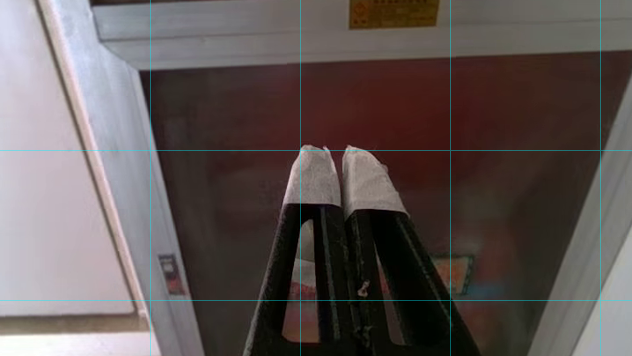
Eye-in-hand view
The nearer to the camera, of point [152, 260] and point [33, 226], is point [152, 260].
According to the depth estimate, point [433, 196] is 77.0 cm from the camera.
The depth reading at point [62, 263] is 113.6 cm.
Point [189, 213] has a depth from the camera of 76.9 cm.
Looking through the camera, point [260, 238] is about 80.7 cm away.
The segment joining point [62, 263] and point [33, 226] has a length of 10.8 cm.
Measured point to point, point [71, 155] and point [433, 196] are 61.9 cm apart.
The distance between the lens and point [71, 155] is 96.8 cm.
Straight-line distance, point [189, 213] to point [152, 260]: 10.8 cm.
